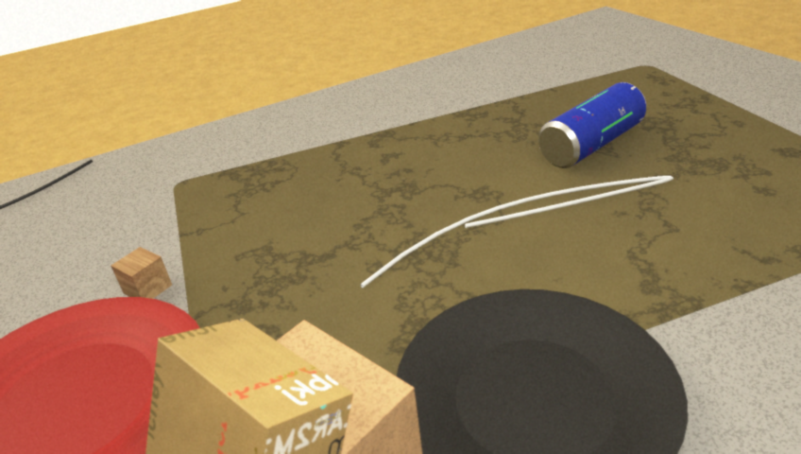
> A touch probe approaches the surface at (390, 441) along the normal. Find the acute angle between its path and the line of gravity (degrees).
Roughly 90°
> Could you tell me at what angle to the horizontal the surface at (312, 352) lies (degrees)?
Roughly 0°
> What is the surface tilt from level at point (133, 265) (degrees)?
Roughly 0°
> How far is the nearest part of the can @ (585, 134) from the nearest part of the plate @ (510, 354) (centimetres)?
Roughly 21.0 cm
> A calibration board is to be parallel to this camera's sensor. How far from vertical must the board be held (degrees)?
Roughly 35°
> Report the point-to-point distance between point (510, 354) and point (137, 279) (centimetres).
Roughly 32.3 cm
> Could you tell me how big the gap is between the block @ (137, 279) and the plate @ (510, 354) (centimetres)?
Roughly 24.7 cm
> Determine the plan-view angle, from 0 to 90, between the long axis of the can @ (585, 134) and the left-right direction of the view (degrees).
Roughly 42°
